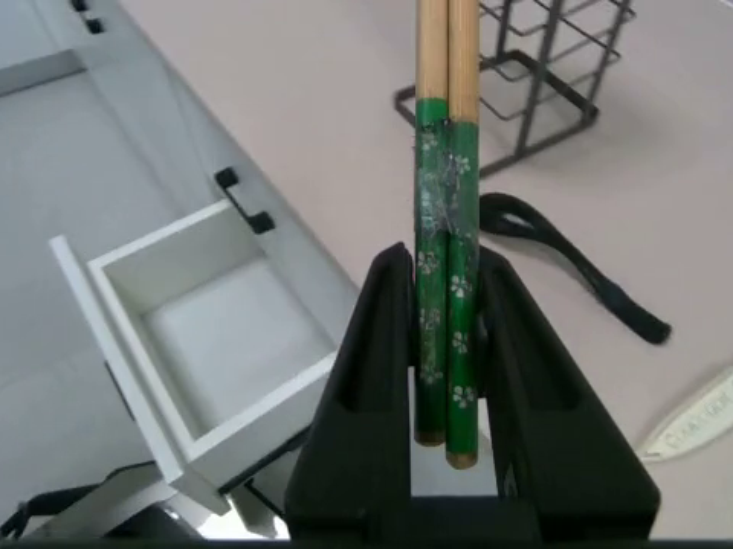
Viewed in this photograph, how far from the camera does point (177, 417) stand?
23.20 inches

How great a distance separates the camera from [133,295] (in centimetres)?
77.9

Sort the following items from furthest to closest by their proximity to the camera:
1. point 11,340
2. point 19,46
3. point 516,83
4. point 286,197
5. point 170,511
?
1. point 19,46
2. point 11,340
3. point 170,511
4. point 516,83
5. point 286,197

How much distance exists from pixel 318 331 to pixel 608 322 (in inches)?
20.50

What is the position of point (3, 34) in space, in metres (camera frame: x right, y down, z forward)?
(-1.063, -0.709, 1.520)

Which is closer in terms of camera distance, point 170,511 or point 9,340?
point 170,511

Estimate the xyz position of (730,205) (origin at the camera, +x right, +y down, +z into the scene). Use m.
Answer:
(0.316, -0.061, 0.401)

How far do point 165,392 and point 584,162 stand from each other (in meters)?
0.532

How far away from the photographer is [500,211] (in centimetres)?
36.2

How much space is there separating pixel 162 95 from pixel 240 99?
1.102ft

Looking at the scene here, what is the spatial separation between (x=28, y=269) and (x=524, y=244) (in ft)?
4.504

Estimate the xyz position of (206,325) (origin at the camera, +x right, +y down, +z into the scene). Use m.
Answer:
(-0.253, 0.082, 0.805)

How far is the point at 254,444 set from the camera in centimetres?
62.7

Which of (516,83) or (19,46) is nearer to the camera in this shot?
(516,83)

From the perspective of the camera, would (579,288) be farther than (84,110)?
No

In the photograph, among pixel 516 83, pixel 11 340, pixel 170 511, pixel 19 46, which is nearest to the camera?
pixel 516 83

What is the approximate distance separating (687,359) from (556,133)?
0.736 ft

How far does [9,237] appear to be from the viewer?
1380mm

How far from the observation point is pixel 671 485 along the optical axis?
268 millimetres

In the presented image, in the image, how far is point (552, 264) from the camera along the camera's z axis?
1.172 ft

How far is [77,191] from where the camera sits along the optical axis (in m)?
1.447

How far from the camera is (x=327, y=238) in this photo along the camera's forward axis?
14.44 inches

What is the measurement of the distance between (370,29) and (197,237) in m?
0.407
